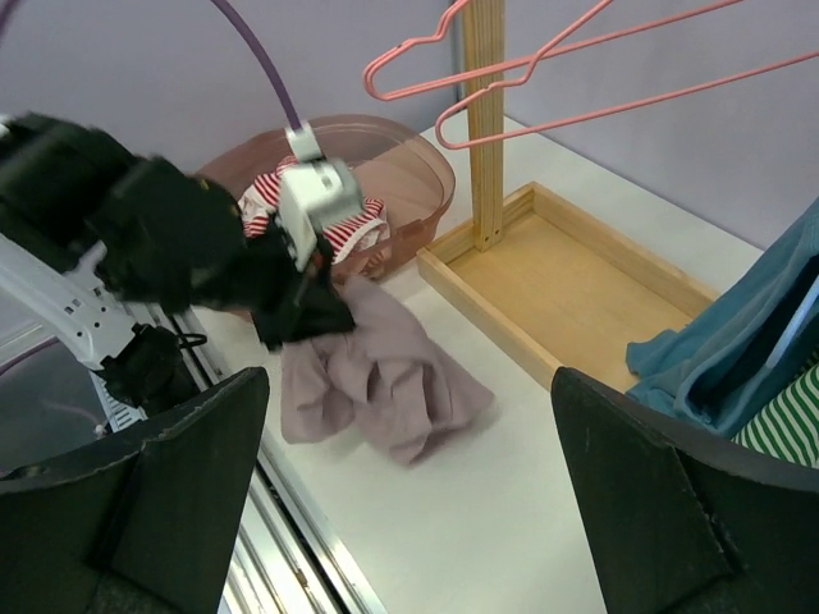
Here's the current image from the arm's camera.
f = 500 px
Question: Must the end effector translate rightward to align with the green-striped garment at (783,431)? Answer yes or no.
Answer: yes

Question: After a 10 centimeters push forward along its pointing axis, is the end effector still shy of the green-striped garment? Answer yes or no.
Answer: no

